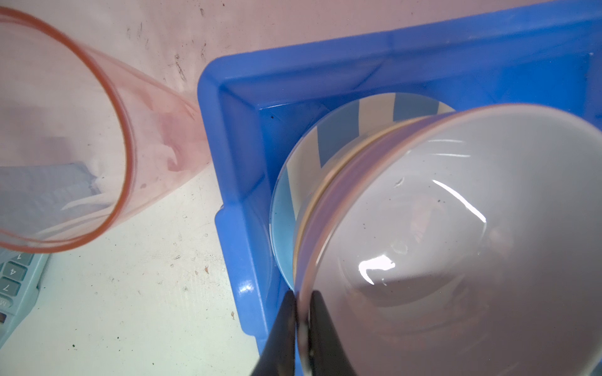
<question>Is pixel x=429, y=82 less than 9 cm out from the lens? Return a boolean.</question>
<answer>False</answer>
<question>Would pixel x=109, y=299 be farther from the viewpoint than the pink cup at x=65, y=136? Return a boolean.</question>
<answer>True</answer>
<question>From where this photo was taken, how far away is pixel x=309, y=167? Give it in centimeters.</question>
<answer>16.9 cm.</answer>
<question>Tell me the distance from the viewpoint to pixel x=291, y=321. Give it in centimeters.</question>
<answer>7.5 cm.</answer>
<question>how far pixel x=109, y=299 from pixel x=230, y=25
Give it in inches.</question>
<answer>12.3 in.</answer>
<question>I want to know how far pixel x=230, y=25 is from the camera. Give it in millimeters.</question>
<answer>193 mm.</answer>
